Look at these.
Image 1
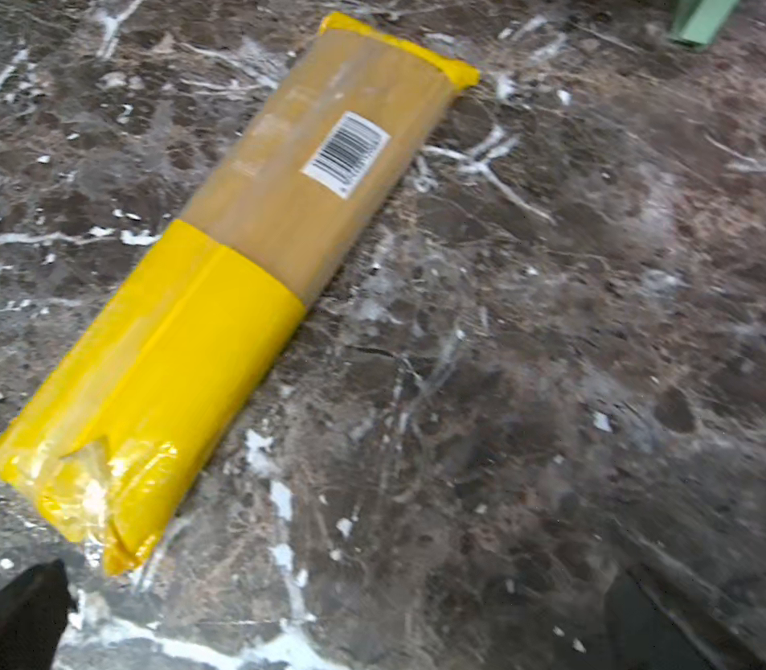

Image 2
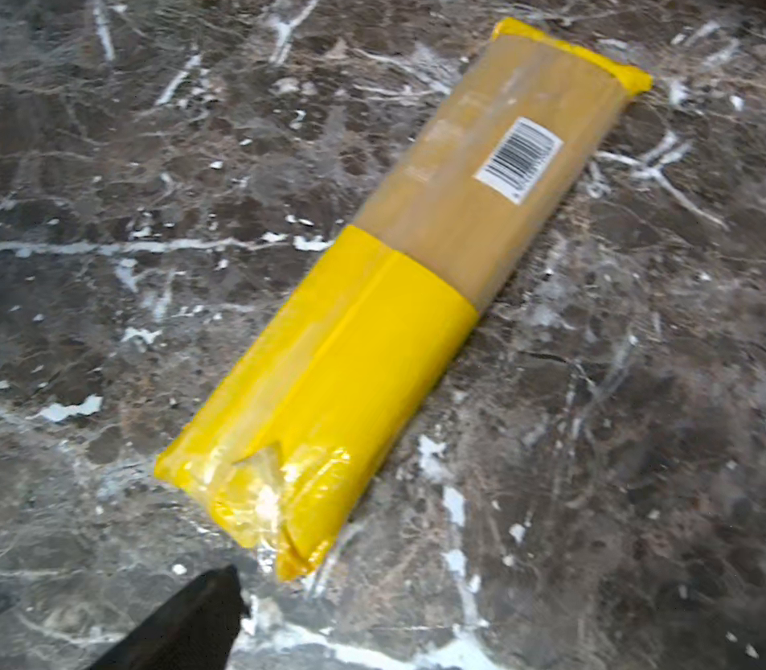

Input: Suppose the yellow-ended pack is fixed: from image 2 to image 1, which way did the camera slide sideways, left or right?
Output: right
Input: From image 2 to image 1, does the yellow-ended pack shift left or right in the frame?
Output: left
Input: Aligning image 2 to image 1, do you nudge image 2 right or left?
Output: left
